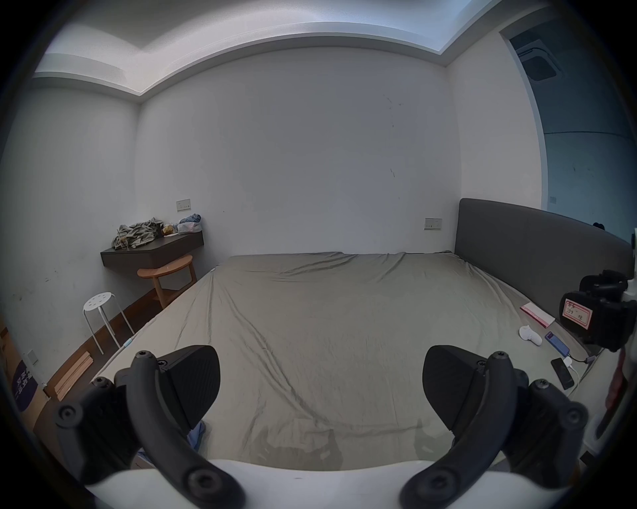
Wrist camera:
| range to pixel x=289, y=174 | 52.7 in |
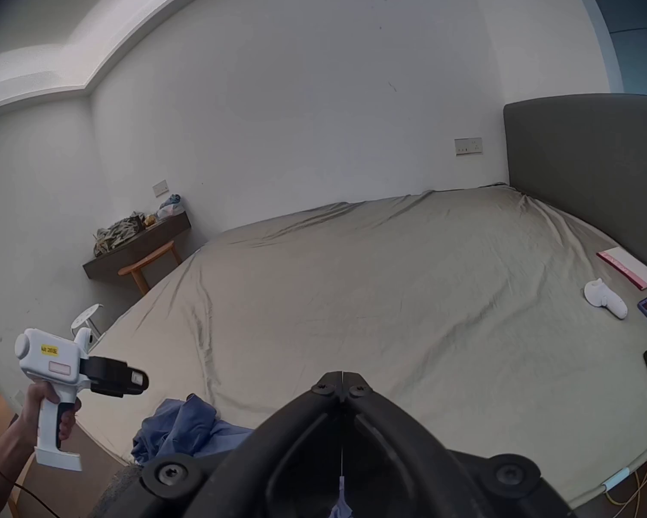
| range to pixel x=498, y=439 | 8.1 in |
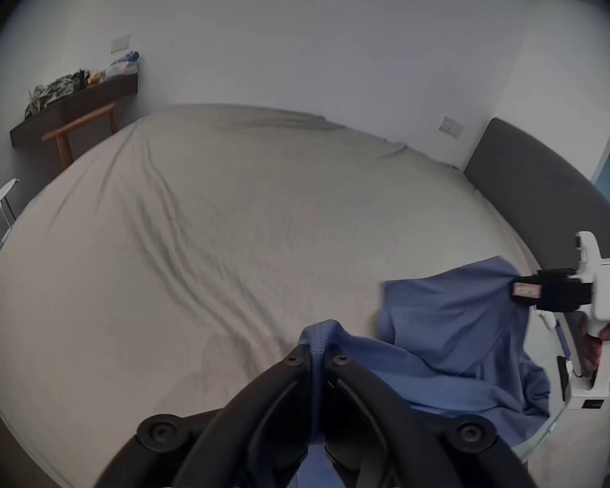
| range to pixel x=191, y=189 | 16.1 in |
